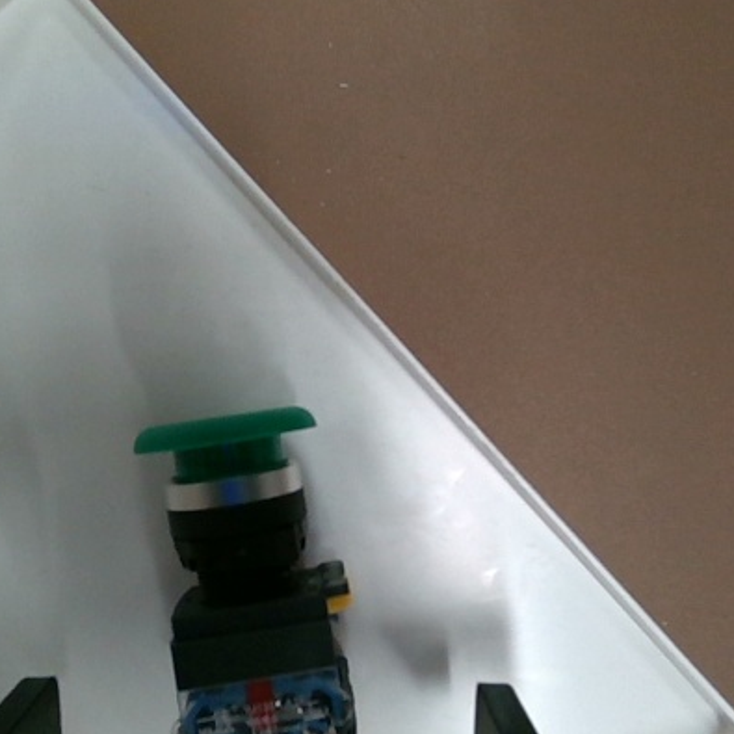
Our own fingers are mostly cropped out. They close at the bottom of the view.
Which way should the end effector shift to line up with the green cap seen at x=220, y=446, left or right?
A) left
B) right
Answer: A
